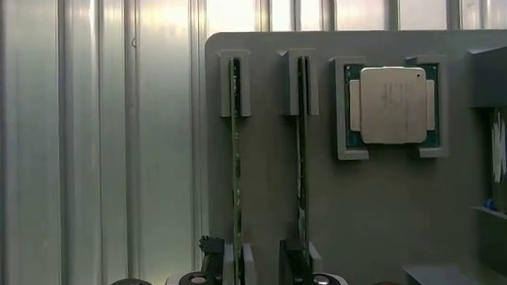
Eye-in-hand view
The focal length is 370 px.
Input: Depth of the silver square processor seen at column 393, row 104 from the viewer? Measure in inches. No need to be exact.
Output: About 8 inches
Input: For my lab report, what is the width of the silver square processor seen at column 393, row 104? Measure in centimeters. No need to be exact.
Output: About 4 centimeters
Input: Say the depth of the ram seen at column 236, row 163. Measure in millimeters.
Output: About 201 millimeters
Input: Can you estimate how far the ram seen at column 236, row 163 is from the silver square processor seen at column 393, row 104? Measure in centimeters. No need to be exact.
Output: About 9 centimeters
